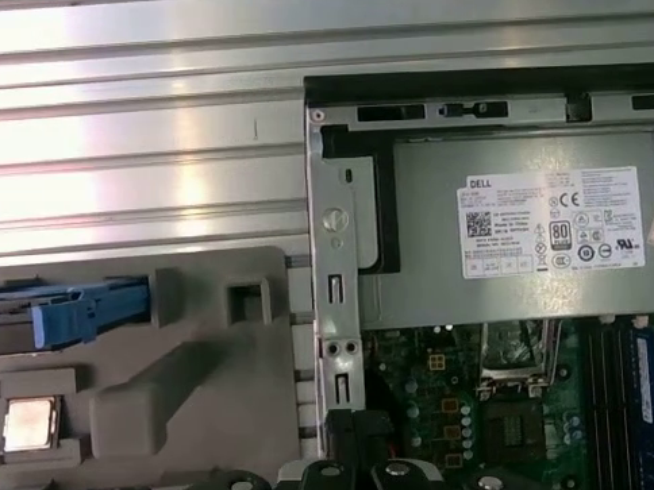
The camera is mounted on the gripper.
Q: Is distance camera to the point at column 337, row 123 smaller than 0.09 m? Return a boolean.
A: false
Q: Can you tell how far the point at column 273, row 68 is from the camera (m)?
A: 0.381
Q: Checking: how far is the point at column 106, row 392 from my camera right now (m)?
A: 0.234
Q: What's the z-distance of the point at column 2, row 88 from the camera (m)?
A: 0.375
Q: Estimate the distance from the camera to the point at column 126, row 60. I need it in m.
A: 0.378
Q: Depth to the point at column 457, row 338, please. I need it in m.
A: 0.362
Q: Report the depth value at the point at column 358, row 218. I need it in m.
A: 0.209
